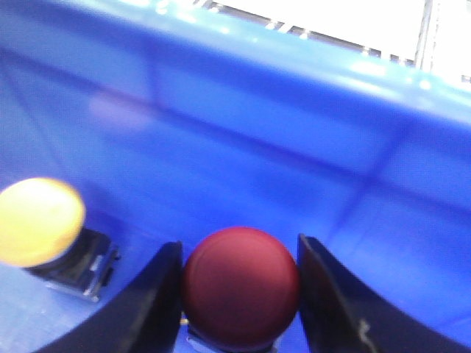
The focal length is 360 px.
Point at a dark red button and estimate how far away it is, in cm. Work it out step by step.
Location: (241, 290)
Opposite edges: (181, 289), (298, 289)
Size in pixels = 298 - 181 = 117 px
True size ≈ 3.2 cm
Distance from the camera = focal length · true size / size in pixels = 360 · 3.2 / 117 = 9.8 cm
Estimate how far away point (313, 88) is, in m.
0.090
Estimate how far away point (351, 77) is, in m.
0.086
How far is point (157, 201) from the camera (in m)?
0.179
